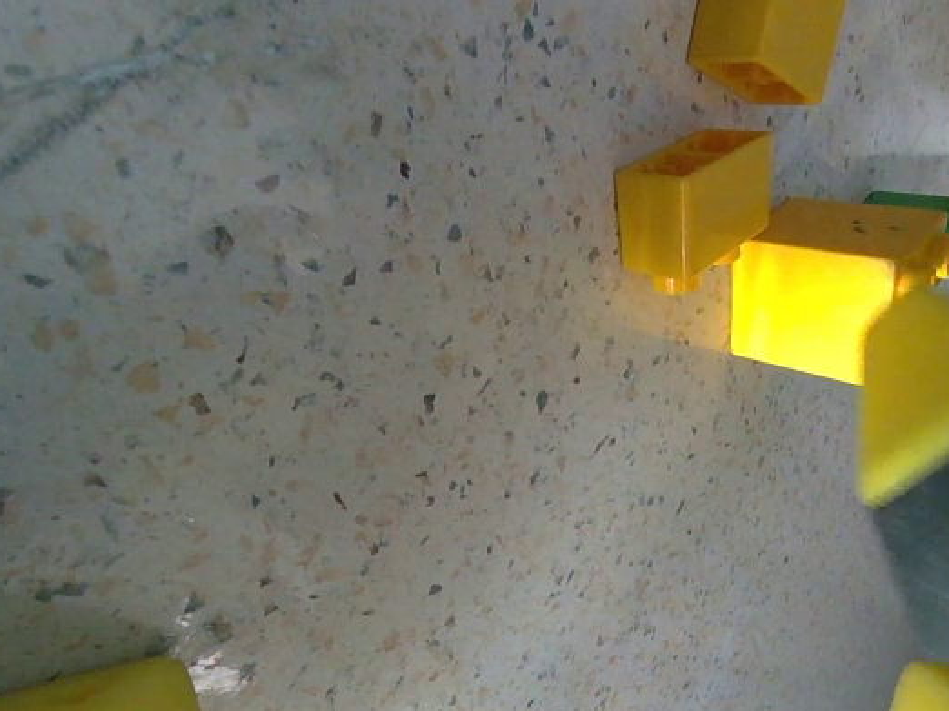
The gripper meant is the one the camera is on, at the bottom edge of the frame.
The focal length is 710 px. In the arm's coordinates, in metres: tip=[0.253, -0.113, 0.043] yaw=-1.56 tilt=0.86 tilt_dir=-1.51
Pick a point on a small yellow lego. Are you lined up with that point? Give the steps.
Small yellow lego: pixel (689, 200)
Where the gripper would land, going straight down: (371, 584)
Offset right in the image ~ 0.062 m
Offset up in the image ~ 0.055 m
Image right, in the arm's axes = (cos(yaw), sin(yaw)) = (cos(-1.56), sin(-1.56)) = (0.011, -1.000)
Image up, in the arm's axes = (-sin(yaw), cos(yaw)) = (1.000, 0.011)
Move = offset right * image right + offset up * image up = 0.062 * (0.011, -1.000) + 0.055 * (1.000, 0.011) = (0.056, -0.061) m
Target = tip + move = (0.253, -0.113) + (0.056, -0.061) = (0.309, -0.174) m
Length of the move = sqrt(0.056**2 + (-0.061)**2) = 0.083 m
Lined up (within 0.02 m)? 0.083 >= 0.02, so no
